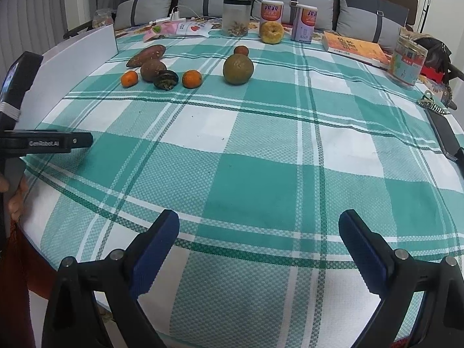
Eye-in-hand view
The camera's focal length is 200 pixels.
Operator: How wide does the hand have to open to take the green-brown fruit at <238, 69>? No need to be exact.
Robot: 0.05 m.
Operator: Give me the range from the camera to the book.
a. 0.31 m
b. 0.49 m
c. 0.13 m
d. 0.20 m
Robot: b
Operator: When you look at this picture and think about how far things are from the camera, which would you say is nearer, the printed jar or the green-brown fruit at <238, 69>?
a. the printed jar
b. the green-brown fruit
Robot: b
